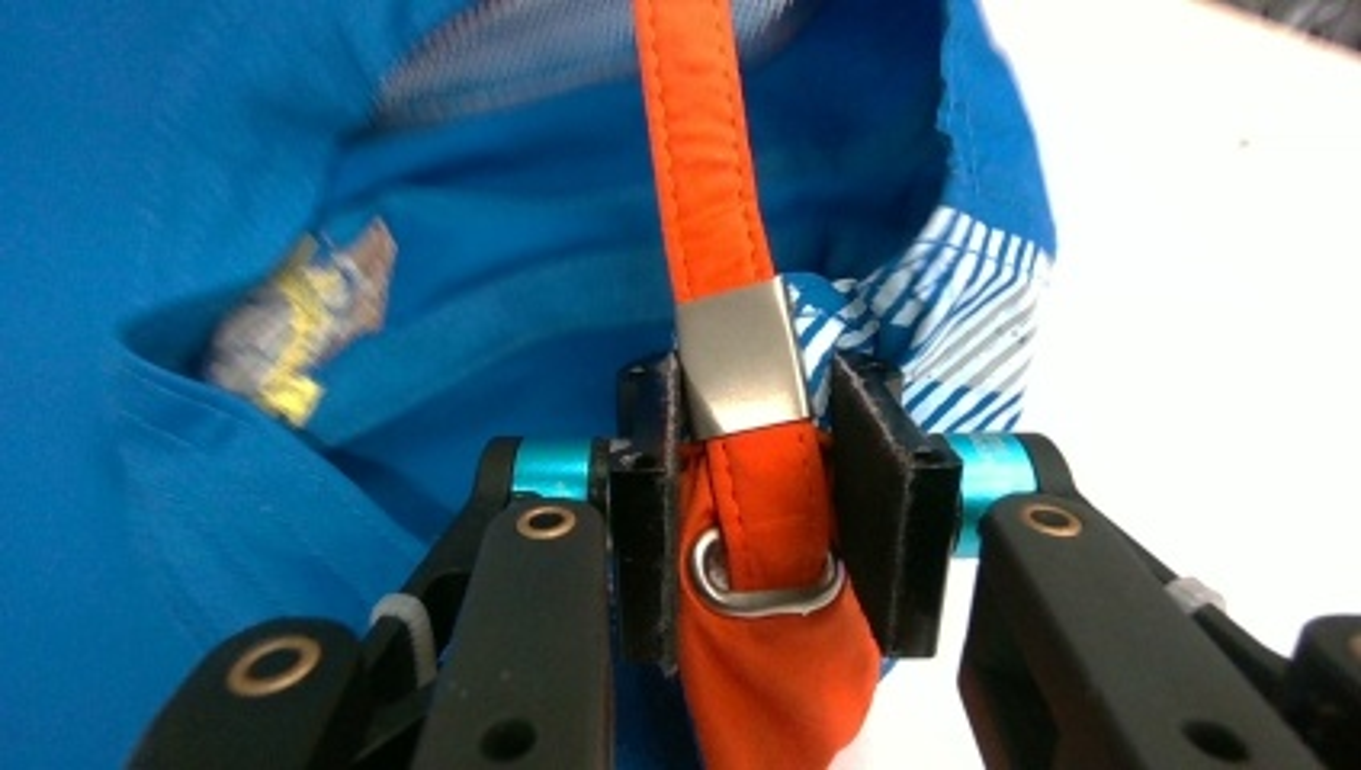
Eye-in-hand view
Could you tell me the width of the metal buckle at column 739, row 360 in cm? 1.6 centimetres.
the depth at the metal buckle at column 739, row 360 in cm? 9.4 centimetres.
